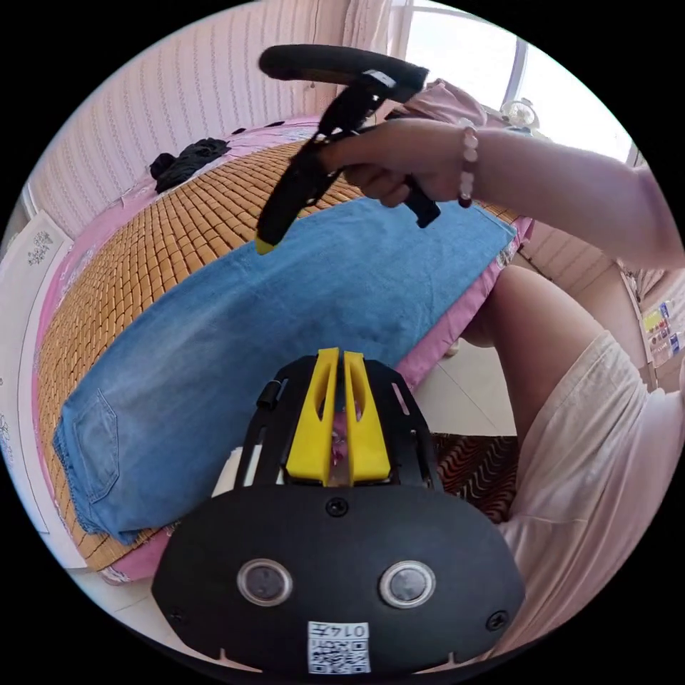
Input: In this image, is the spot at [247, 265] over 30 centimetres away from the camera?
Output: No
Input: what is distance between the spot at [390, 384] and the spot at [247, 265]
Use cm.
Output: 23.9
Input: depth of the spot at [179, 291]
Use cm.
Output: 20.9
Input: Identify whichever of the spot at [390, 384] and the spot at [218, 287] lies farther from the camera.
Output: spot at [218, 287]
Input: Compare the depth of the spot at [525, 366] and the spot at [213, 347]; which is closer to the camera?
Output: spot at [213, 347]
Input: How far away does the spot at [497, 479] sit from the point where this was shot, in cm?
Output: 19.7
